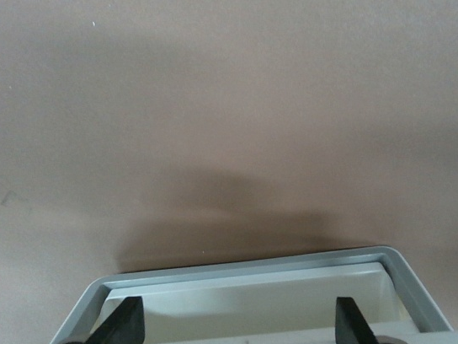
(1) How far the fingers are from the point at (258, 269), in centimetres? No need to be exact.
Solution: Roughly 13 centimeters
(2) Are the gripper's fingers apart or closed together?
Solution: They are apart.
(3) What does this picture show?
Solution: A pale container-like object with a grey rim sits at the bottom of the view against a plain brownish surface, with two dark gripper fingers in front of it.
